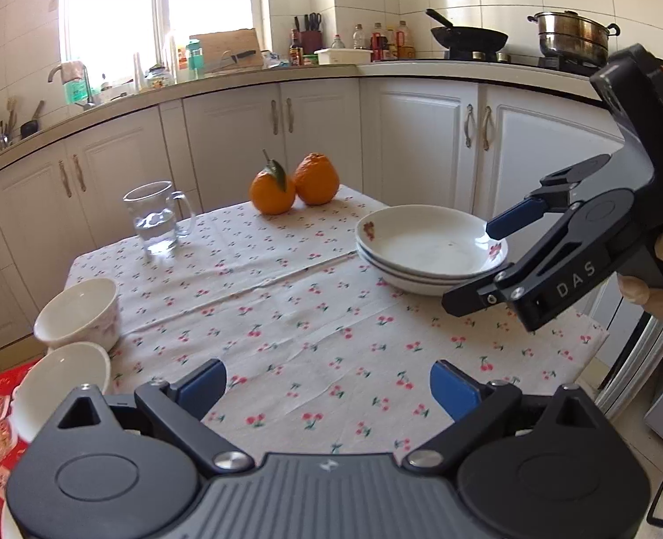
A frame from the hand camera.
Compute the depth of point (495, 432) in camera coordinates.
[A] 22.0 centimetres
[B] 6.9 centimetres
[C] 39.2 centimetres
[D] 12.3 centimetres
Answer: [B] 6.9 centimetres
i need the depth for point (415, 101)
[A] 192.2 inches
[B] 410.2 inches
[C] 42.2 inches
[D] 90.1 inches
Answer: [C] 42.2 inches
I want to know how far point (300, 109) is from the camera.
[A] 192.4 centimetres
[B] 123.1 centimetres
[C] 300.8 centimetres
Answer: [B] 123.1 centimetres
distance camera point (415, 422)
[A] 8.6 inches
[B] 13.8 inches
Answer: [A] 8.6 inches
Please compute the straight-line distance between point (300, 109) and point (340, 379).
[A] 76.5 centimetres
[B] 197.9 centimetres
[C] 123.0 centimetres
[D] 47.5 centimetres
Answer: [C] 123.0 centimetres
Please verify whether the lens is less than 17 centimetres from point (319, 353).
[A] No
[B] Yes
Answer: [A] No
